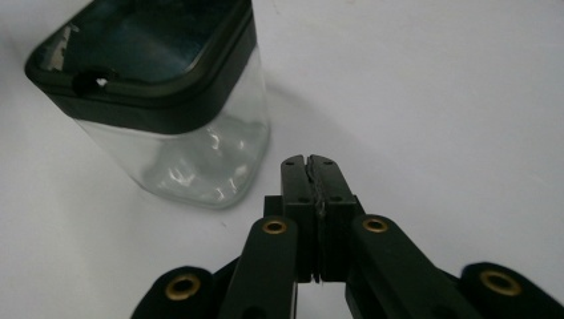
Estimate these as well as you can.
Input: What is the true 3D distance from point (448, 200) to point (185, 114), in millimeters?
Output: The distance is about 139 millimeters.
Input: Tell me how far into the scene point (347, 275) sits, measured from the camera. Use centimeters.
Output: Close to 7.4 centimeters.
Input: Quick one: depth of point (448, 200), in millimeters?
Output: 154 millimeters.
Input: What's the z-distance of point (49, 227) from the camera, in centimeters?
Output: Around 16.4 centimeters.
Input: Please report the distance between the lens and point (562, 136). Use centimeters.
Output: I'd estimate 17.2 centimeters.
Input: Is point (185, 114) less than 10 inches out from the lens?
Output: Yes
